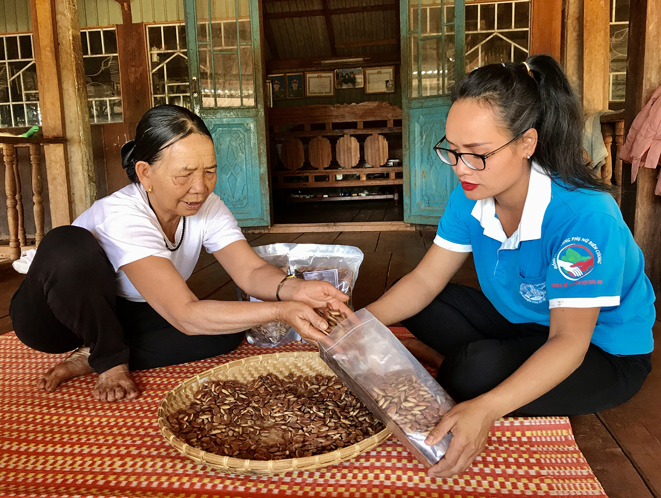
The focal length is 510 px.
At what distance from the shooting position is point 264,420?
3.92 ft

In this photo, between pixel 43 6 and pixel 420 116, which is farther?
pixel 420 116

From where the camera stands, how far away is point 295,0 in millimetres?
8094

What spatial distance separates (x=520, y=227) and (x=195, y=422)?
0.88 m

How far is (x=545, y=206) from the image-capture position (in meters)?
1.12

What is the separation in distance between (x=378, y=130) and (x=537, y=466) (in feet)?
15.3

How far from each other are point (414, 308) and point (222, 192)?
366 centimetres

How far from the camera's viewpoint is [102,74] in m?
6.52

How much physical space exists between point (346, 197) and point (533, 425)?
223 inches

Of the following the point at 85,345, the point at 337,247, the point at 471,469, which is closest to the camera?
the point at 471,469

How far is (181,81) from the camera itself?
22.0 ft

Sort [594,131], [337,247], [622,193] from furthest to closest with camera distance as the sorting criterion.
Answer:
[594,131], [622,193], [337,247]

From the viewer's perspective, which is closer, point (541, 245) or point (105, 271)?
point (541, 245)

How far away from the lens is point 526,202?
114cm

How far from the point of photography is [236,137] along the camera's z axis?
4660mm

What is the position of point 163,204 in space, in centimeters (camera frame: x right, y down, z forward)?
(-49, -13, 148)

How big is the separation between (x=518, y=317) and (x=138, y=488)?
0.97 metres

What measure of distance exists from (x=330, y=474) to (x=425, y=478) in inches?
7.5

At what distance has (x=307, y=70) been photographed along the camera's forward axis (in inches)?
363

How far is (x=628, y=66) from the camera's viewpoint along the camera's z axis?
258 centimetres

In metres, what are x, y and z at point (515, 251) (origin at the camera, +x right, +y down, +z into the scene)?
(0.45, 0.01, 1.23)

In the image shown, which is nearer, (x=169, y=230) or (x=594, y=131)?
(x=169, y=230)

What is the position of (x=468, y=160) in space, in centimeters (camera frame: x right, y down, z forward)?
(30, -19, 110)
